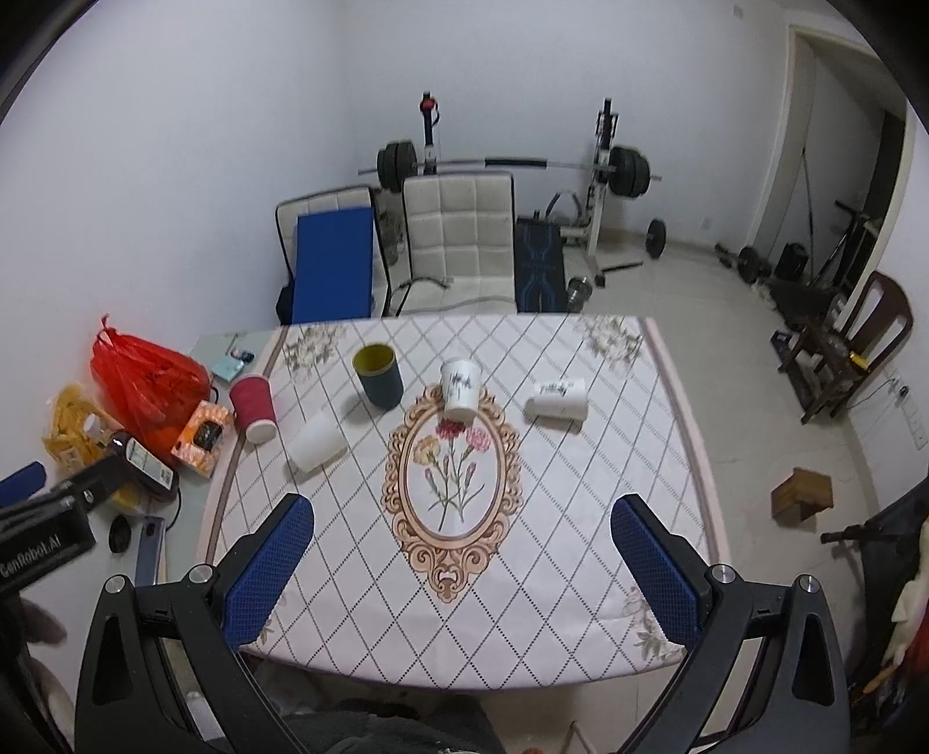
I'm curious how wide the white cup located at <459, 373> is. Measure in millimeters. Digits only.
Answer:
68
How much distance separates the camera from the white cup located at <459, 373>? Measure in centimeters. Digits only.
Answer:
64.8
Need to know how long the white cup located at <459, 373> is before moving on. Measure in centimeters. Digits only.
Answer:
11.5
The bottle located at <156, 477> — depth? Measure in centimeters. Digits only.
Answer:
50.2
